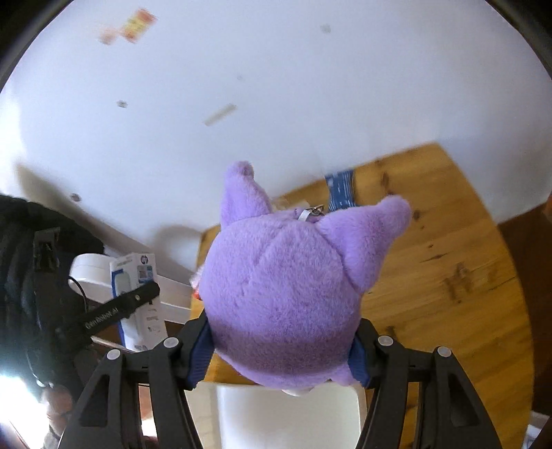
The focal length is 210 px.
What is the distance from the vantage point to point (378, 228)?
0.08 metres

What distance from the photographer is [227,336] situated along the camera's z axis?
0.273ft

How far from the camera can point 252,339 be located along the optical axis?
0.08 meters

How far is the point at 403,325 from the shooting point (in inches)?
9.54

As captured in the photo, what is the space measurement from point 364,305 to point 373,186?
21.8cm

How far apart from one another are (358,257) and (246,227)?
47mm

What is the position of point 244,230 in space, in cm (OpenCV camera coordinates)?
(-1.4, -0.2, 8.7)

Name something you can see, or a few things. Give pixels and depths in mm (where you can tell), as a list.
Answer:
- purple plush toy (286,297): 75 mm
- wooden table (448,283): 228 mm
- blue packet (339,190)

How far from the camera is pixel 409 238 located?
0.952ft

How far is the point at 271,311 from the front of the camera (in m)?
0.08

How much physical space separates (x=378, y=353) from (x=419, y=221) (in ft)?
0.99

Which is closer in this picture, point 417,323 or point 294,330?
point 294,330

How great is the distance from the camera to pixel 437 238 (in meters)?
0.26

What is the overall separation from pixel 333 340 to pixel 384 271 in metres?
0.26

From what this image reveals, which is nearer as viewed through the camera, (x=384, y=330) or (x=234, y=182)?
(x=234, y=182)

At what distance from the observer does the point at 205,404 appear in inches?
12.53

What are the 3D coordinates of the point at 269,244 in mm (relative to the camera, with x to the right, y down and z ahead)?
(-3, 3, 81)

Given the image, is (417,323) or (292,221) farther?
(417,323)
